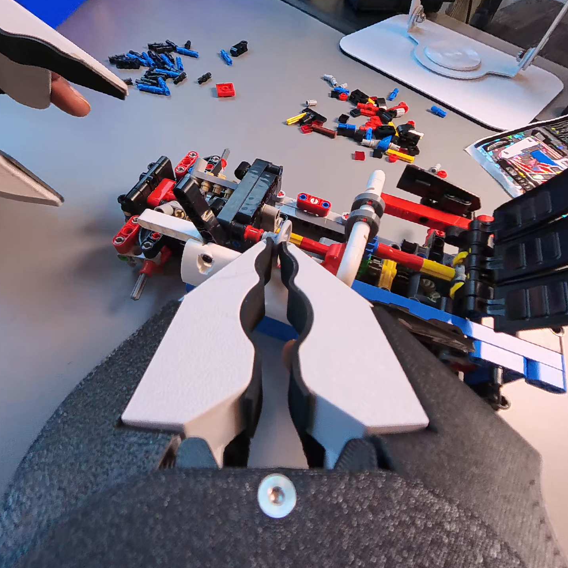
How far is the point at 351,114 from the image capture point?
29.8cm

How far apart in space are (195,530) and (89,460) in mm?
25

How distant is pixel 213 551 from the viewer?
45mm

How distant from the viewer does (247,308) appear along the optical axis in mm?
97

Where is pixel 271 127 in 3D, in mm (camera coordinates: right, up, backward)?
(-12, 142, -280)

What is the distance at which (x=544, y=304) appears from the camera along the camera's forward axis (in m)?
0.12

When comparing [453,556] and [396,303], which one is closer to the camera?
[453,556]

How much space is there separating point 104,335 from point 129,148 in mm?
159

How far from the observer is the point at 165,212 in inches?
6.85

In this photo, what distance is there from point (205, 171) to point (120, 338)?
110mm

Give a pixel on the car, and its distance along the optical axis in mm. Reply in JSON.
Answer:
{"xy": [228, 206], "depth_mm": 160}

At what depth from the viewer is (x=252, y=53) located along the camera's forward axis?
1.127 ft

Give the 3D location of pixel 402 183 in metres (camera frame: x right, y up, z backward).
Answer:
(0.065, 0.056, -0.175)

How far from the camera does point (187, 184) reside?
0.13m

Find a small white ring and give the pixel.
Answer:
(284, 227)

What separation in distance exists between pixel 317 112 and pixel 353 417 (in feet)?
0.98

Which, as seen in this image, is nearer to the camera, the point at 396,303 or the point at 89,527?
the point at 89,527

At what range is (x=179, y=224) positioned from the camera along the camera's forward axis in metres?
0.16

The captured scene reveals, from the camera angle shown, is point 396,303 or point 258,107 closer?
point 396,303
